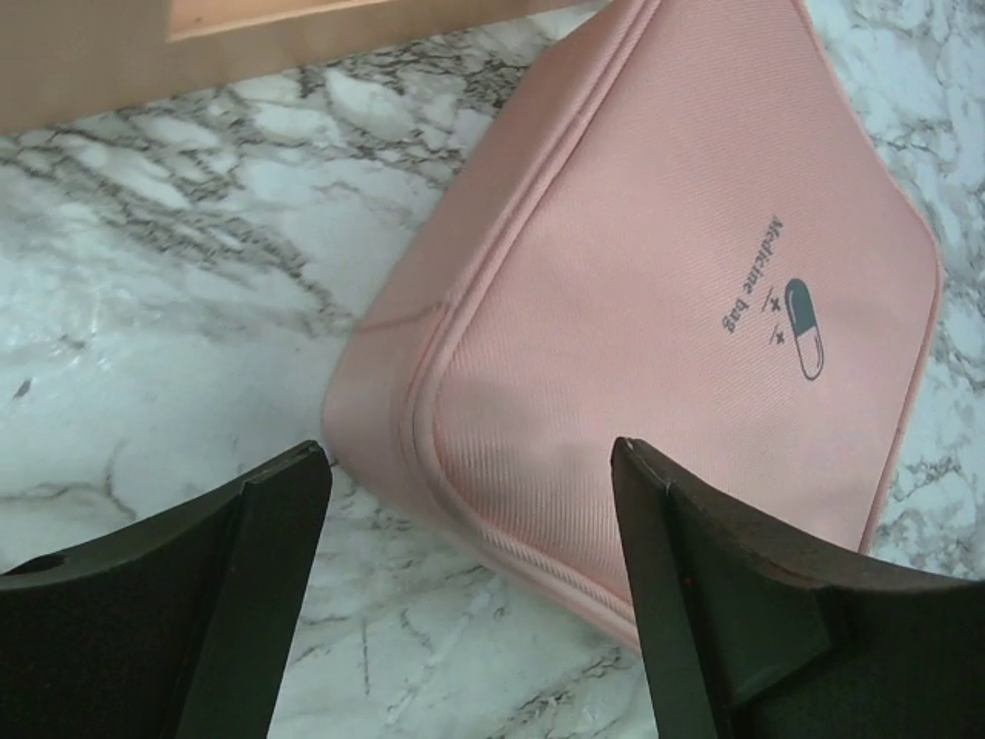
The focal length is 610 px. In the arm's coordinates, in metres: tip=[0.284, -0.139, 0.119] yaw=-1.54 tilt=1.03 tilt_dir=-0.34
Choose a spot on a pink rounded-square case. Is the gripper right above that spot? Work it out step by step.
Pink rounded-square case: pixel (674, 254)
Going straight down, the gripper lands at: (443, 449)
Offset right in the image ≈ 0.085 m
Offset up in the image ≈ 0.063 m
Image right, in the arm's axes = (cos(yaw), sin(yaw)) = (cos(-1.54), sin(-1.54)) = (0.031, -1.000)
Image up, in the arm's axes = (-sin(yaw), cos(yaw)) = (1.000, 0.031)
Move = offset right * image right + offset up * image up = 0.085 * (0.031, -1.000) + 0.063 * (1.000, 0.031) = (0.066, -0.083) m
Goal = tip + move = (0.284, -0.139) + (0.066, -0.083) = (0.350, -0.222) m
Length of the move = sqrt(0.066^2 + (-0.083)^2) = 0.106 m
Lined up (within 0.02 m)? 0.106 >= 0.02, so no
